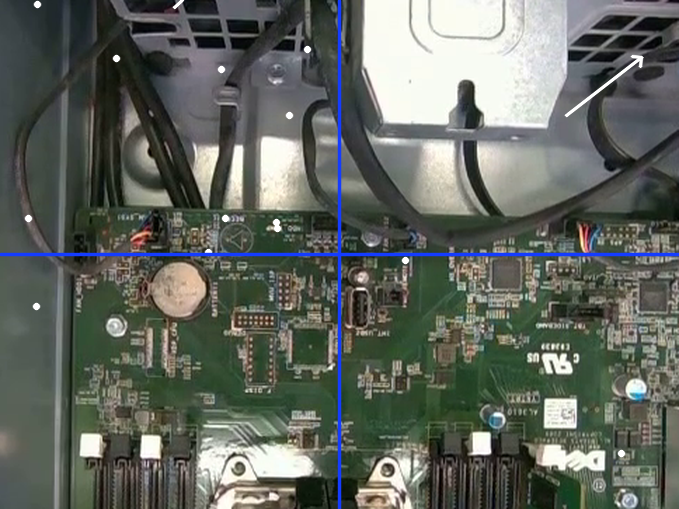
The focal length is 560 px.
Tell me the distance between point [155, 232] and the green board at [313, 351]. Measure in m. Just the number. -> 0.072
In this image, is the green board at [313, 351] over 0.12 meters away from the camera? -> Yep
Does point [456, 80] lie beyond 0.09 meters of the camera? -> Yep
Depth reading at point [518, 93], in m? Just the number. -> 0.134
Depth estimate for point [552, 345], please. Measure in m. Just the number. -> 0.217
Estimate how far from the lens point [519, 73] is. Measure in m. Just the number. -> 0.135
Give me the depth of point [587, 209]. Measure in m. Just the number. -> 0.232
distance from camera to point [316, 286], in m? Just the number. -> 0.208
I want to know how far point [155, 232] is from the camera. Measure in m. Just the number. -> 0.188
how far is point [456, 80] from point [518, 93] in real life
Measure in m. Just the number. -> 0.015
